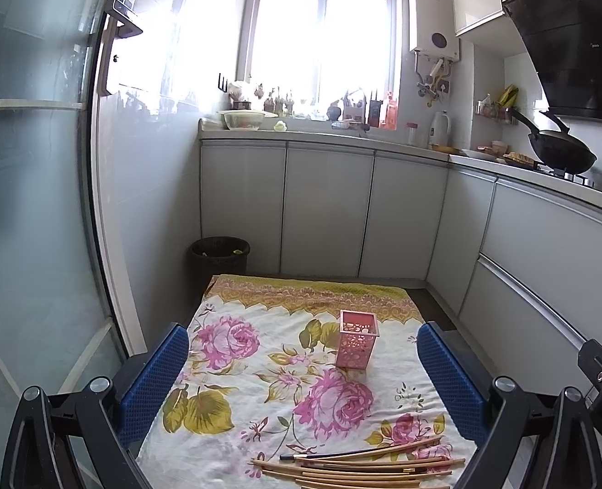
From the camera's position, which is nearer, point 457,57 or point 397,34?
point 457,57

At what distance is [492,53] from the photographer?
1192 millimetres

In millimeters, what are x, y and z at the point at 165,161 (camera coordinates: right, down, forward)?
(-458, -282, 845)

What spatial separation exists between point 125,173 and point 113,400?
701 mm

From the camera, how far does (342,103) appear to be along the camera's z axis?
65.83 inches

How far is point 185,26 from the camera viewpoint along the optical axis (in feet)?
2.402

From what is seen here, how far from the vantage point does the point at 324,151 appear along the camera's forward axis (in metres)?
1.216

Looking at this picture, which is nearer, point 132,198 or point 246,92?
point 132,198

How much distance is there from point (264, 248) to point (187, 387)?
95.7 centimetres

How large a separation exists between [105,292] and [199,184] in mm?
930

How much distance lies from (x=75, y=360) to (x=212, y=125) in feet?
4.116

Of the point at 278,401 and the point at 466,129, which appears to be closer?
the point at 278,401

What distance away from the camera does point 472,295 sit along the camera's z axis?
3.337ft

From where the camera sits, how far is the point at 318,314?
0.726 meters

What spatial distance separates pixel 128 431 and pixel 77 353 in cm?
40.3

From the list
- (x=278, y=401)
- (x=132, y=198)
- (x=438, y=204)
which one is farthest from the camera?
(x=438, y=204)

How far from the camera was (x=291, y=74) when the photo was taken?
166.1 centimetres

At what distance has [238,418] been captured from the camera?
1.331 feet

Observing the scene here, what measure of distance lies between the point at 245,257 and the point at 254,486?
0.925m

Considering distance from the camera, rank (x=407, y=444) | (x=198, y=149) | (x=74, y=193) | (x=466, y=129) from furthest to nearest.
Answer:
(x=466, y=129) → (x=198, y=149) → (x=407, y=444) → (x=74, y=193)

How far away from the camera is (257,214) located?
4.299 ft

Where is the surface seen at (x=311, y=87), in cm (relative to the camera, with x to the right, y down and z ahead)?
(7.1, -105.1, 168.9)

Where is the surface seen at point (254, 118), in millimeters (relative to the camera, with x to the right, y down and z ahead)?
(-243, -660, 1365)
